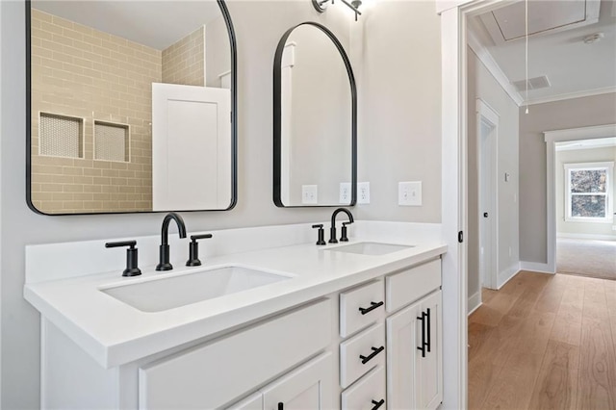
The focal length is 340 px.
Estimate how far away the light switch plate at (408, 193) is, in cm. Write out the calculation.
Edge pixels: (409, 181), (409, 205)
Actual size: about 12.6 cm
Apparent size = 205 - 181 = 24 px
Depth = focal length * actual size / apparent size = 340 * 12.6 / 24 = 178.5 cm
